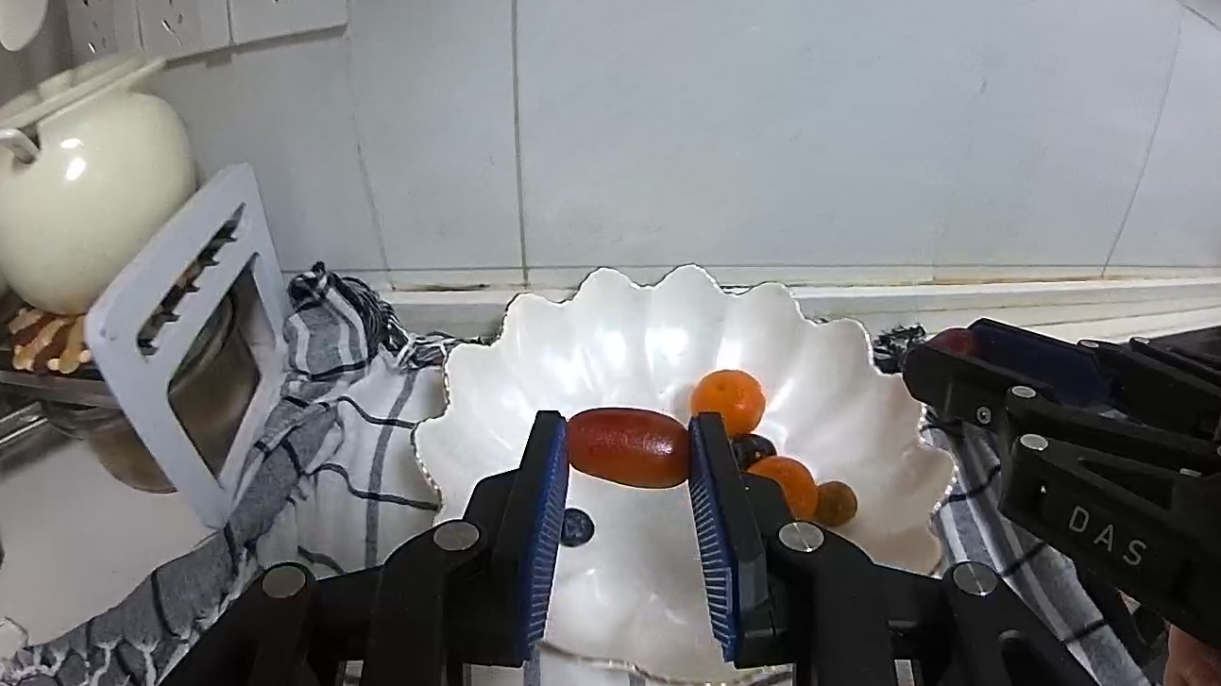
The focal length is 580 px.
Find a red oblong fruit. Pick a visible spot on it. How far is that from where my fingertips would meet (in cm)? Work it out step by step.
Where the fingertips would meet: at (625, 430), depth ≈ 13.1 cm
Red oblong fruit: at (620, 445), depth ≈ 12.5 cm
Ahead = object depth − fingertip depth = 12.5 − 13.1 = -0.6 cm
Right of the fingertips ≈ -0.1 cm
Down from the fingertips ≈ 0.2 cm
Distance = √(ahead² + right² + down²) = √((-0.6)² + (-0.1)² + 0.2²) = 0.6 cm
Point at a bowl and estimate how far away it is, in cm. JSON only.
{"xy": [620, 343], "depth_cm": 39.3}
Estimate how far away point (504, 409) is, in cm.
33.3
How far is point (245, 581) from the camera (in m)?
0.242
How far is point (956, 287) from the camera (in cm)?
45.7
